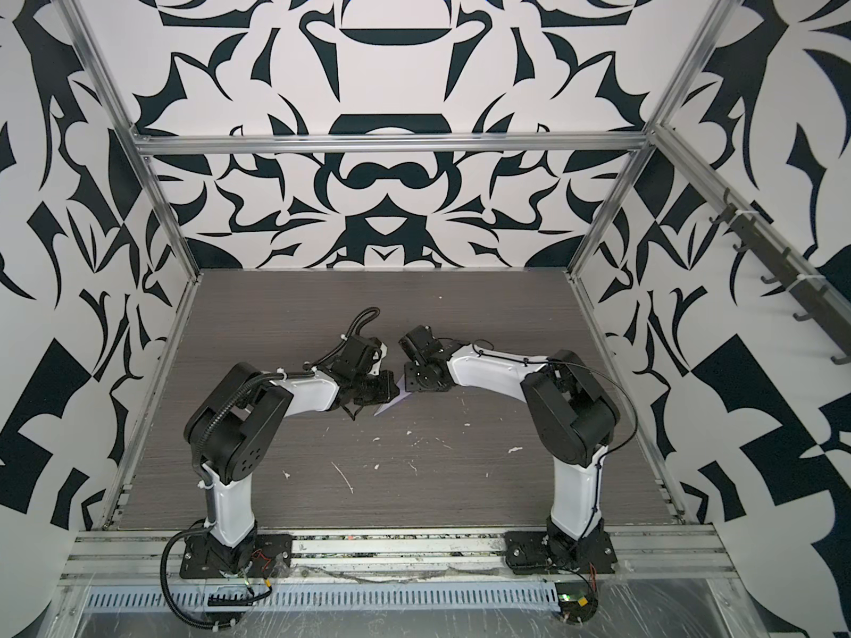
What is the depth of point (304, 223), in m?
1.157
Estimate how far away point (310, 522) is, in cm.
79.4
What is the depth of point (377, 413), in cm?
93.6
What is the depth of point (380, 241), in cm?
120.6
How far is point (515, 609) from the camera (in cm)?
70.4
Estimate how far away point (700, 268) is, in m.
0.838
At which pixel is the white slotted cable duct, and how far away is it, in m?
(106, 599), 0.710 m
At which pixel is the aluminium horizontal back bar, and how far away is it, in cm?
(145, 143), 94.0 cm
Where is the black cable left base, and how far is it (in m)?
(204, 522), 0.589 m
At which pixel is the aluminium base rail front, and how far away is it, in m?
(693, 556), 0.774 m
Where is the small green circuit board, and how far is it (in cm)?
(578, 602), 71.6 cm
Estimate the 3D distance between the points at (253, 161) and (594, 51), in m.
0.791
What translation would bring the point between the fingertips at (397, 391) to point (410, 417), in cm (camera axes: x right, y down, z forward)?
2.9, 5.7, -1.6
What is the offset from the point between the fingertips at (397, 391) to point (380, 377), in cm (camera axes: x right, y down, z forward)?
-4.4, -4.8, -8.4
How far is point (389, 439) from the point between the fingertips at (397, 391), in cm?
11.3
